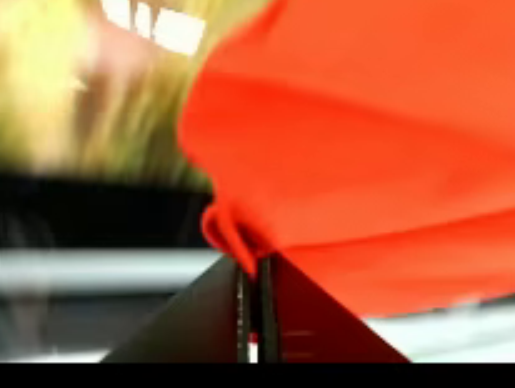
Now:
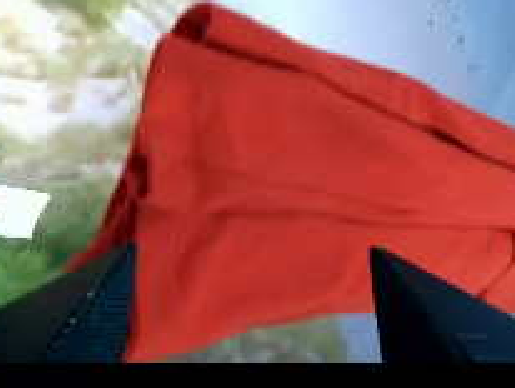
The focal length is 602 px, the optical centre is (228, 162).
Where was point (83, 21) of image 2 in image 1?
out of view
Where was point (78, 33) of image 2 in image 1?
out of view
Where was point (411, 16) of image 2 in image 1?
out of view
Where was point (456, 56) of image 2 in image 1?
out of view
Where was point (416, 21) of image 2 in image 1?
out of view
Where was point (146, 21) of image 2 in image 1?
out of view
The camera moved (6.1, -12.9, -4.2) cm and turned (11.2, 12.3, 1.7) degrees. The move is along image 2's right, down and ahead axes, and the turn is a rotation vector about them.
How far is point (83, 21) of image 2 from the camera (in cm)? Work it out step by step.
Match in image 1: out of view, so can't triangulate
Depth by eye ≈ 18.2 cm
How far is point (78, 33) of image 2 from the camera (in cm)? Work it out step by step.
Match in image 1: out of view, so can't triangulate
Depth by eye ≈ 18.3 cm
